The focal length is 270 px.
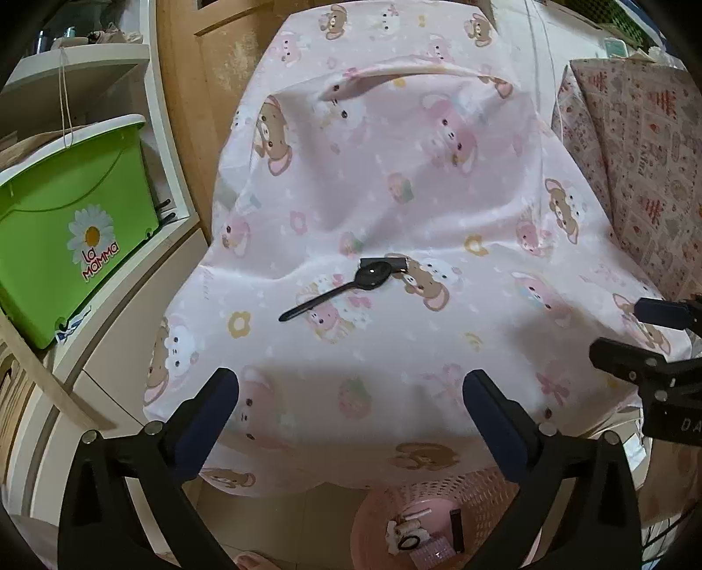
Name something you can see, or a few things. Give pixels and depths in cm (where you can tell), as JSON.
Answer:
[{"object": "pink cartoon-bear printed cloth", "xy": [395, 184], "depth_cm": 25.4}, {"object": "daisy label", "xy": [92, 235]}]

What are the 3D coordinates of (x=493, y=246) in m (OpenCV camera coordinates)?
(0.170, -0.054, 0.282)

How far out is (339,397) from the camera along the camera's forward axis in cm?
16.9

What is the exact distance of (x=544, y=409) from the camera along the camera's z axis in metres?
0.130

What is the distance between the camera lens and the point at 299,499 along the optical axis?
16.80 inches

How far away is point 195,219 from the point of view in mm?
543

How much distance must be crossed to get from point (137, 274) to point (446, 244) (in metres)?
0.490

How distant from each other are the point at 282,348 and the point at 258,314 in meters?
0.056

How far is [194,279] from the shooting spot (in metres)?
0.260

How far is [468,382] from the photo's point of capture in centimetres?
10.0

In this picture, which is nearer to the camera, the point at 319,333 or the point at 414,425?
the point at 414,425

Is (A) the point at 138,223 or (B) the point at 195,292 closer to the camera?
(B) the point at 195,292

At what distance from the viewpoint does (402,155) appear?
0.238m

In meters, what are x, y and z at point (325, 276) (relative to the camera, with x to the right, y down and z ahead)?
(-0.025, -0.017, 0.284)

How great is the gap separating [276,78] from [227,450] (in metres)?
0.494

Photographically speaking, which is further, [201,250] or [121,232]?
[201,250]

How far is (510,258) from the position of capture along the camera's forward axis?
26.3cm

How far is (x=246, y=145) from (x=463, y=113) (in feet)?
0.953
